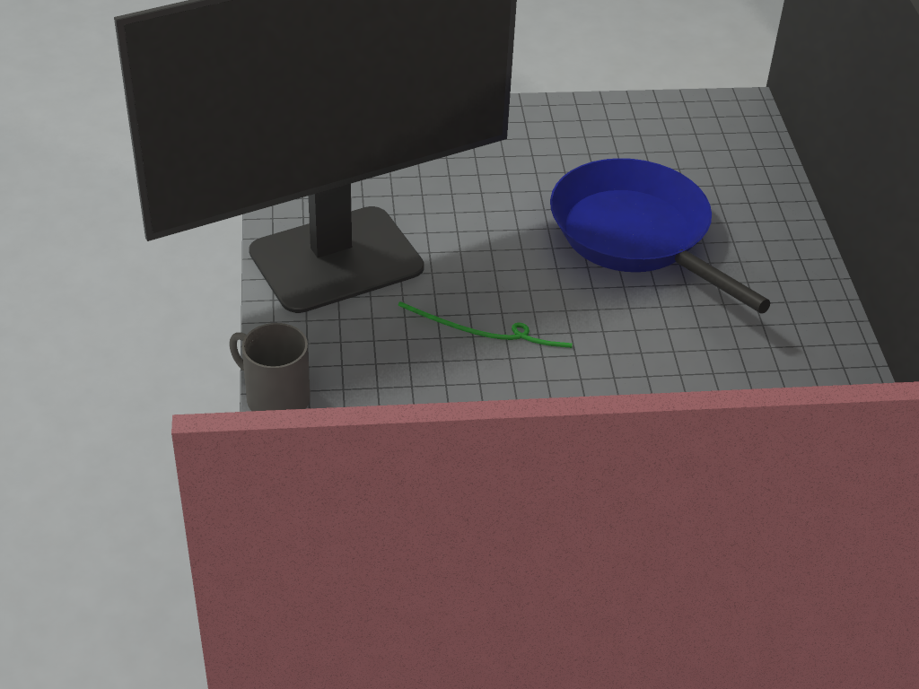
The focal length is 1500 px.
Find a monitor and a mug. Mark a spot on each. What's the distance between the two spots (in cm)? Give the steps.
Monitor: pixel (308, 120), depth ≈ 198.4 cm
Mug: pixel (274, 379), depth ≈ 189.4 cm
Difference in the image plane ≈ 34.3 cm
Depth difference = 198.4 - 189.4 = 9.0 cm
Straight-line distance = √(difference in the image plane² + depth difference²) = √(34.3² + 9.0²) = 35.5 cm
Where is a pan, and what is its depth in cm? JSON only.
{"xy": [639, 221], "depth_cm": 226.4}
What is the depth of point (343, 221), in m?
2.14
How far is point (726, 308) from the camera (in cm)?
213.4
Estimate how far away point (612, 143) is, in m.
2.41
